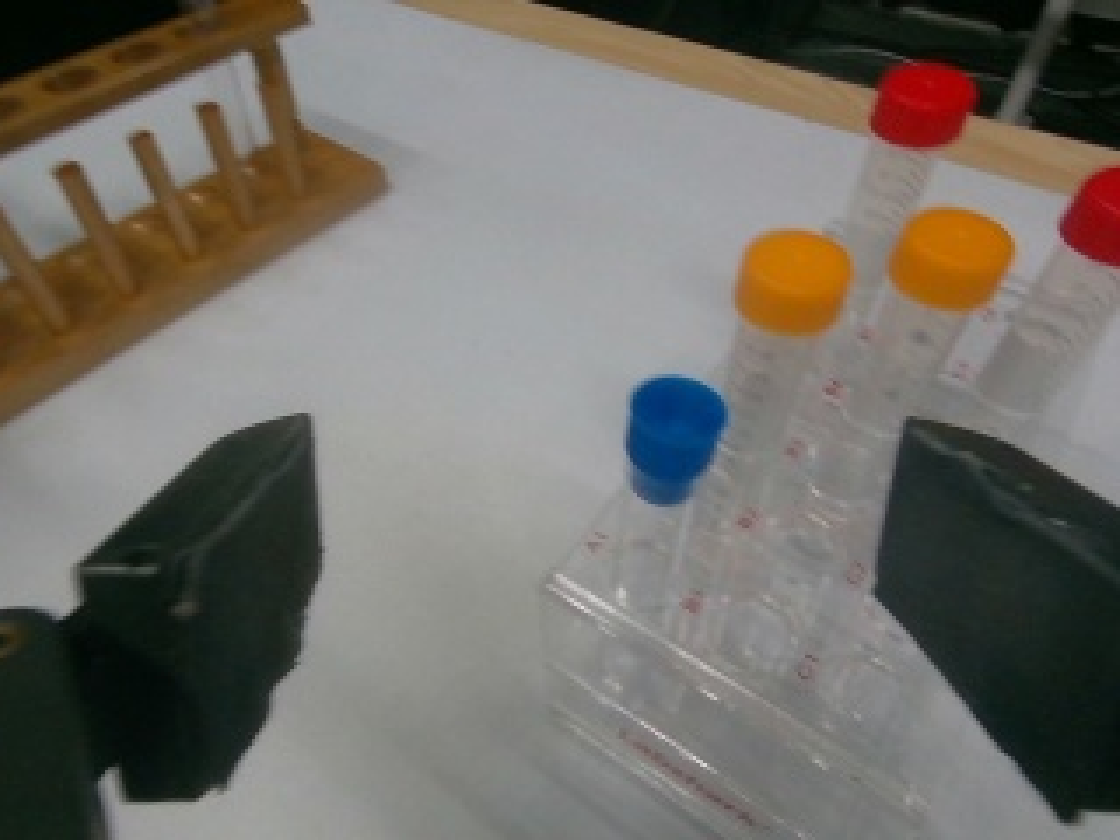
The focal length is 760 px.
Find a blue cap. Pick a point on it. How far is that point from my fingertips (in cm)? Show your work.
Where the fingertips would meet: pixel (584, 463), depth ≈ 11.2 cm
Blue cap: pixel (677, 411), depth ≈ 12.7 cm
Ahead = object depth - fingertip depth = 12.7 - 11.2 = 1.5 cm
Right of the fingertips ≈ 1.7 cm
Down from the fingertips ≈ -0.8 cm
Straight-line distance = √(ahead² + right² + down²) = √(1.5² + 1.7² + (-0.8)²) = 2.4 cm
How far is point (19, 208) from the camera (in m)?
0.391
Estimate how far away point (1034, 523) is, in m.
0.072
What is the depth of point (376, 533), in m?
0.252
